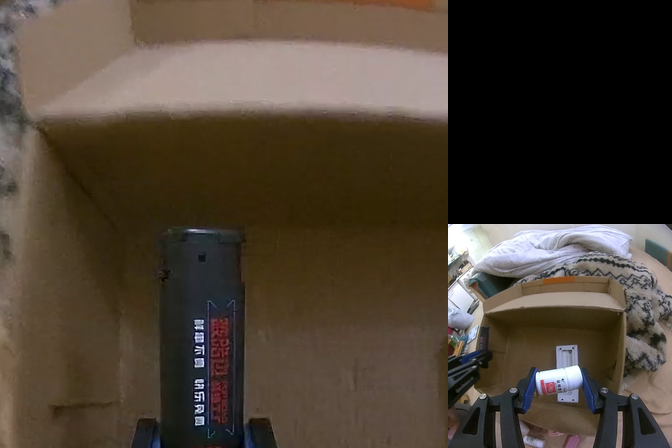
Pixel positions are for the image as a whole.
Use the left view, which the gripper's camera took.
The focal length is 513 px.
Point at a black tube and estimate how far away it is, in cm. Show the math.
Pixel: (202, 390)
Opposite edges: (160, 397), (243, 397)
Size in the image = 243 − 160 = 83 px
Actual size ≈ 1.9 cm
Distance from the camera = focal length × actual size ÷ size in the image = 513 × 1.9 ÷ 83 = 11.7 cm
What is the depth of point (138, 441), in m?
0.108
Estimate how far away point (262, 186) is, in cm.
18.5
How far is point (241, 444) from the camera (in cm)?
11.2
